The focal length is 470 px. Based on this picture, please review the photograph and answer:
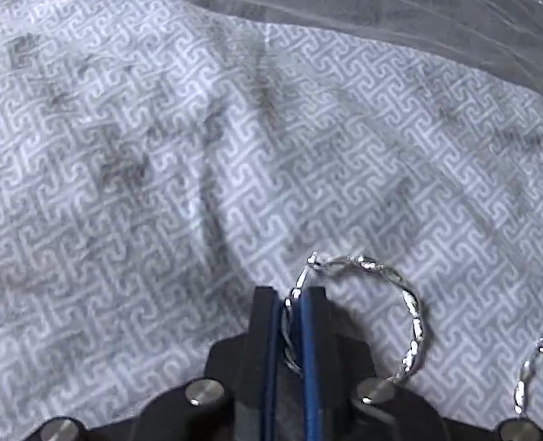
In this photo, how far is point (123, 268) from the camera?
113 mm

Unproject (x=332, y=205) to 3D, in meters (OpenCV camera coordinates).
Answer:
(0.017, -0.004, 0.135)

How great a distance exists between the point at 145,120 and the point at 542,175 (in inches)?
6.02

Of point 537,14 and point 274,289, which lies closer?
point 274,289

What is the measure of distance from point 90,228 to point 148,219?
0.052 feet

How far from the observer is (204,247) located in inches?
4.76

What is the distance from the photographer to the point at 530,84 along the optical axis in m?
0.198

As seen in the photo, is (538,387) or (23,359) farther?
(538,387)

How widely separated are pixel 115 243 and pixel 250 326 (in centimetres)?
4.1

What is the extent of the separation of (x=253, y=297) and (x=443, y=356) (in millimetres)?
55

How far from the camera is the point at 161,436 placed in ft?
0.227

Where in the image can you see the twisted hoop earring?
(367, 311)

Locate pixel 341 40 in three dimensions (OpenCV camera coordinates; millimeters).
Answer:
(28, -72, 178)

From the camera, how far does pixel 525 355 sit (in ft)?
0.407

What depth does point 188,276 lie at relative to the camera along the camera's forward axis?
0.116 meters

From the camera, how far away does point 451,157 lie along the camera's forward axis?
0.527 feet

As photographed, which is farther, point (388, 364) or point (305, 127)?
point (305, 127)

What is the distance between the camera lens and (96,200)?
0.395ft
